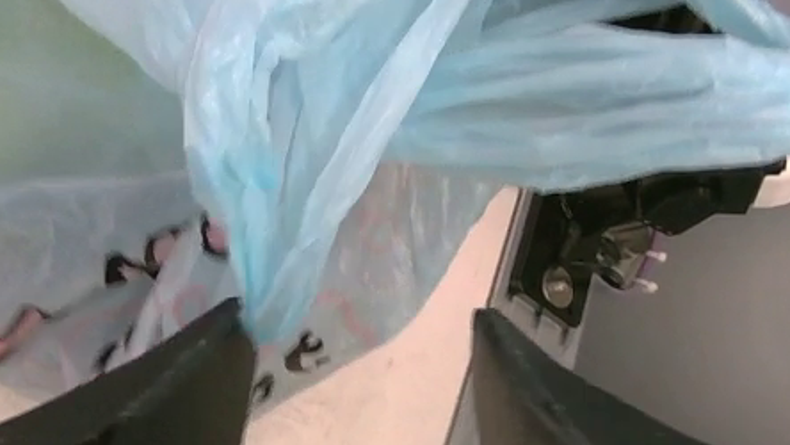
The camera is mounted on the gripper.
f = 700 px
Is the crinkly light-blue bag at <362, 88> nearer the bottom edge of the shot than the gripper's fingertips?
No.

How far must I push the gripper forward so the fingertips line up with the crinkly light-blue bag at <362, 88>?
Estimated 5 centimetres.

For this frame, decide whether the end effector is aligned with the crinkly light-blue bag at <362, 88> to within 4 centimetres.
yes

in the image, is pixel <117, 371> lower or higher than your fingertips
Pixel <117, 371> is lower in the image.

